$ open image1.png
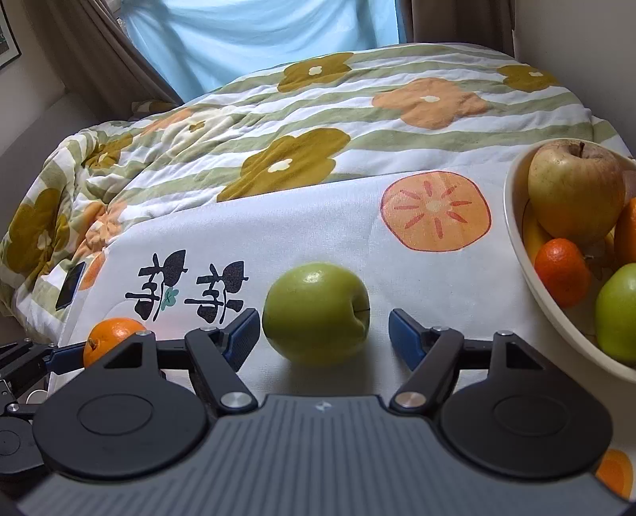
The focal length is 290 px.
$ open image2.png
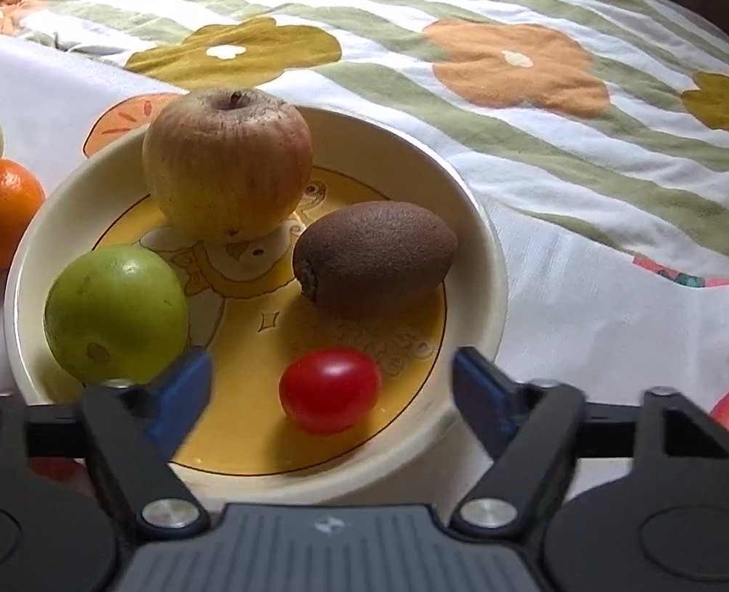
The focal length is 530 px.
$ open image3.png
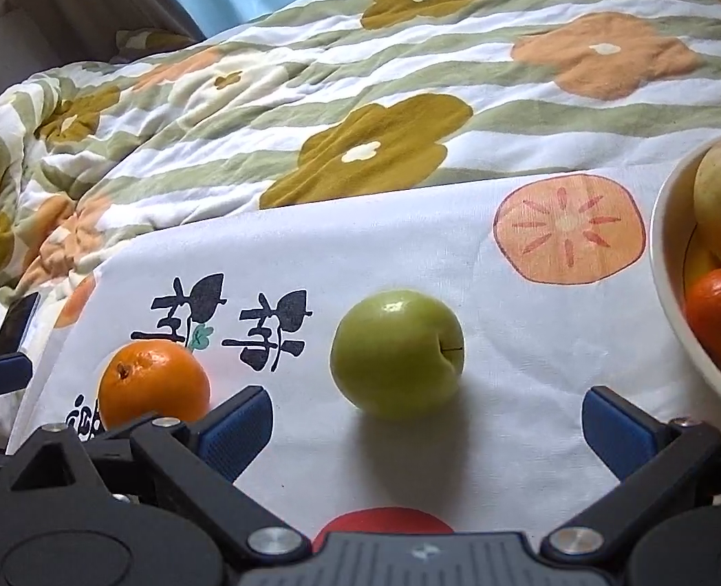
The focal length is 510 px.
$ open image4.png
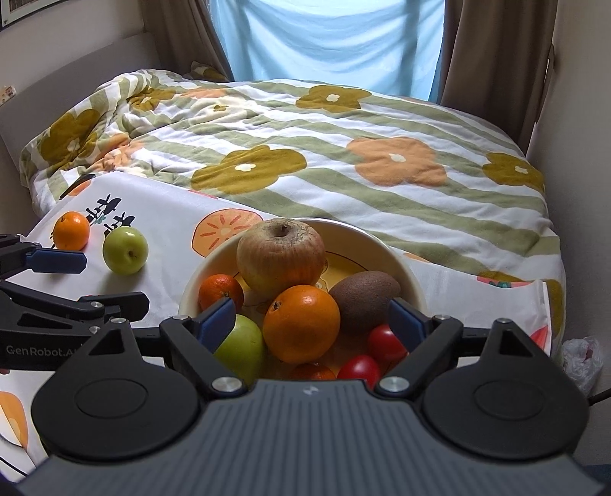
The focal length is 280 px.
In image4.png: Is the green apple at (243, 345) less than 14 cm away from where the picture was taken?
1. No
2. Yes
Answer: 1. No
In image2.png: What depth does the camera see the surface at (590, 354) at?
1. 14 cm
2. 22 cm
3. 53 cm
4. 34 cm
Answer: 2. 22 cm
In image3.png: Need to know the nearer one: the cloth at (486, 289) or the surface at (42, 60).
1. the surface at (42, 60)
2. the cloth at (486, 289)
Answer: 2. the cloth at (486, 289)
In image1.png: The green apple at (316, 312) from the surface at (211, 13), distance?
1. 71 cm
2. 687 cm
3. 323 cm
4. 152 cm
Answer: 4. 152 cm
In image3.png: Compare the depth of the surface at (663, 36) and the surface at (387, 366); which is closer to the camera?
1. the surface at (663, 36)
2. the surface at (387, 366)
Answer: 2. the surface at (387, 366)
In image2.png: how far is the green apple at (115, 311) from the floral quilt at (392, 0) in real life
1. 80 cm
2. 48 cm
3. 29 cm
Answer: 1. 80 cm
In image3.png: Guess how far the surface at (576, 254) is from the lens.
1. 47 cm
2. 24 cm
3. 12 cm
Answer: 2. 24 cm
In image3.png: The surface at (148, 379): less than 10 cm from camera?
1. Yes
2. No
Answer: 2. No
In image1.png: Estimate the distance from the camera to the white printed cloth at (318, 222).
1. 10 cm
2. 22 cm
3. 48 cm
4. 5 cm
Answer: 2. 22 cm
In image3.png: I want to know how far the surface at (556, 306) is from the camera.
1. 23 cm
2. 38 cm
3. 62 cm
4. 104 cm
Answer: 1. 23 cm
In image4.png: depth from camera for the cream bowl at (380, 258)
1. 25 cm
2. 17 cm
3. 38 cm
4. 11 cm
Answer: 1. 25 cm
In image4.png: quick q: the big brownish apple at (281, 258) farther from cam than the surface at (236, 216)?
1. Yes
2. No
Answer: 2. No
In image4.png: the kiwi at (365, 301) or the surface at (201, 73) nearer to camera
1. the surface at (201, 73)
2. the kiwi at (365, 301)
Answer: 2. the kiwi at (365, 301)
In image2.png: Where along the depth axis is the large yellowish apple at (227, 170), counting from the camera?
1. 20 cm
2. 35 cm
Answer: 1. 20 cm
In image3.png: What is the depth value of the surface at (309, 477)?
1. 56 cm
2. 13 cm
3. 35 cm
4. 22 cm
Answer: 4. 22 cm
